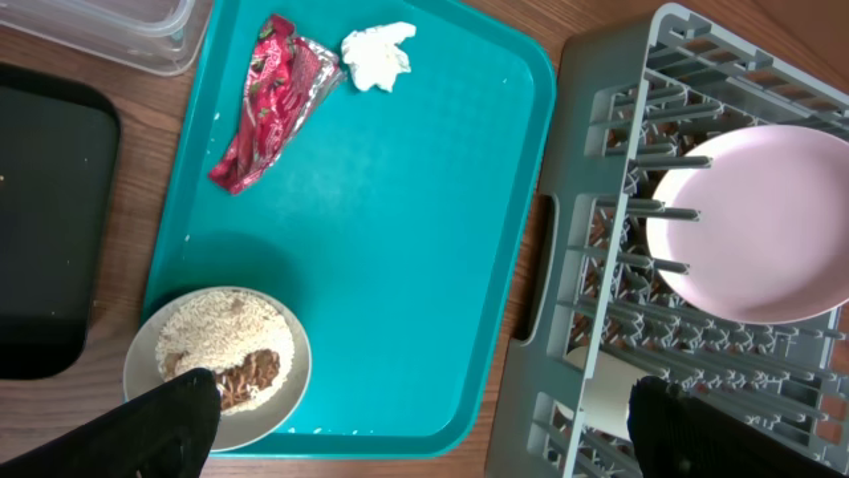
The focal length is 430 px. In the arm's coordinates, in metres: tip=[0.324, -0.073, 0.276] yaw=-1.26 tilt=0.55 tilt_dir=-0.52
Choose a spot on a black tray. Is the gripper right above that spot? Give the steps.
Black tray: pixel (60, 126)
Where the gripper would land: (282, 248)
Offset right in the image ≈ -0.141 m
Offset up in the image ≈ 0.086 m
Image right, in the arm's axes = (cos(yaw), sin(yaw)) = (cos(-1.26), sin(-1.26)) = (0.306, -0.952)
Image up, in the arm's axes = (-sin(yaw), cos(yaw)) = (0.952, 0.306)
Move = offset right × image right + offset up × image up = -0.141 × (0.306, -0.952) + 0.086 × (0.952, 0.306) = (0.039, 0.161) m
Goal = tip + move = (0.324, -0.073) + (0.039, 0.161) = (0.363, 0.088) m
Length of the move = √(0.039² + 0.161²) = 0.166 m
Lined up (within 0.02 m)? 0.166 ≥ 0.02, so no
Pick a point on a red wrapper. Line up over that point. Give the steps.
Red wrapper: pixel (296, 73)
Where the gripper would land: (282, 248)
Offset right in the image ≈ 0.010 m
Offset up in the image ≈ 0.132 m
Image right, in the arm's axes = (cos(yaw), sin(yaw)) = (cos(-1.26), sin(-1.26)) = (0.306, -0.952)
Image up, in the arm's axes = (-sin(yaw), cos(yaw)) = (0.952, 0.306)
Move = offset right × image right + offset up × image up = 0.010 × (0.306, -0.952) + 0.132 × (0.952, 0.306) = (0.129, 0.031) m
Goal = tip + move = (0.324, -0.073) + (0.129, 0.031) = (0.453, -0.042) m
Length of the move = √(0.129² + 0.031²) = 0.133 m
Already lined up (within 0.02 m)? 0.133 ≥ 0.02, so no
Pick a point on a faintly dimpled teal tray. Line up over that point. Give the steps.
Faintly dimpled teal tray: pixel (369, 233)
Where the gripper would land: (282, 248)
Offset right in the image ≈ 0.074 m
Offset up in the image ≈ 0.010 m
Image right, in the arm's axes = (cos(yaw), sin(yaw)) = (cos(-1.26), sin(-1.26)) = (0.306, -0.952)
Image up, in the arm's axes = (-sin(yaw), cos(yaw)) = (0.952, 0.306)
Move = offset right × image right + offset up × image up = 0.074 × (0.306, -0.952) + 0.010 × (0.952, 0.306) = (0.032, -0.067) m
Goal = tip + move = (0.324, -0.073) + (0.032, -0.067) = (0.356, -0.140) m
Length of the move = √(0.032² + (-0.067)²) = 0.074 m
Already lined up (within 0.02 m)? 0.074 ≥ 0.02, so no
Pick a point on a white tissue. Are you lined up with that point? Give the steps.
White tissue: pixel (376, 59)
Where the gripper would land: (282, 248)
Offset right in the image ≈ 0.070 m
Offset up in the image ≈ 0.150 m
Image right, in the arm's axes = (cos(yaw), sin(yaw)) = (cos(-1.26), sin(-1.26)) = (0.306, -0.952)
Image up, in the arm's axes = (-sin(yaw), cos(yaw)) = (0.952, 0.306)
Move = offset right × image right + offset up × image up = 0.070 × (0.306, -0.952) + 0.150 × (0.952, 0.306) = (0.164, -0.021) m
Goal = tip + move = (0.324, -0.073) + (0.164, -0.021) = (0.488, -0.094) m
Length of the move = √(0.164² + (-0.021)²) = 0.165 m
Lined up (within 0.02 m)? 0.165 ≥ 0.02, so no
